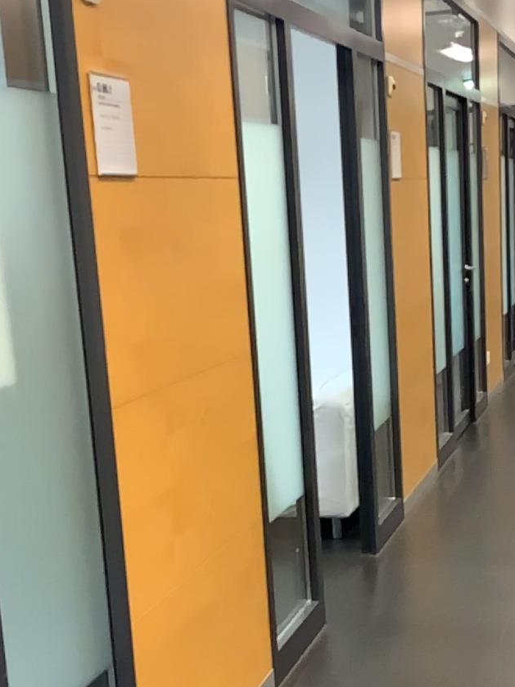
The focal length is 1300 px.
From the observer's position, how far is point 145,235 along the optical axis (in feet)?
10.3

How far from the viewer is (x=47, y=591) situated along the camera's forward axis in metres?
2.66

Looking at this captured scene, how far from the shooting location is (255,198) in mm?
4247

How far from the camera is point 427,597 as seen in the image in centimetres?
474

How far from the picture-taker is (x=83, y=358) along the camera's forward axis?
2.84 m

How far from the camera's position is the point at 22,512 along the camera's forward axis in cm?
256

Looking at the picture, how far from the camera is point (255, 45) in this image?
4.14 m

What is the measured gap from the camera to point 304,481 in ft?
15.0

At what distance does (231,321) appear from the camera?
12.4 feet
